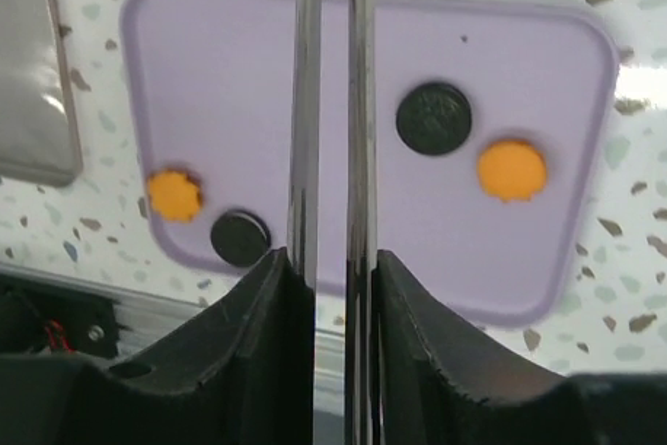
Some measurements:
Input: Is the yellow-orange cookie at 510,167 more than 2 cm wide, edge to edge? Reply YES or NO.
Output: YES
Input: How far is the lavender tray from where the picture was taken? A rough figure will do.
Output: Around 38 cm
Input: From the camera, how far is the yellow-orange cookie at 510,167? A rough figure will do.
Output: Around 34 cm
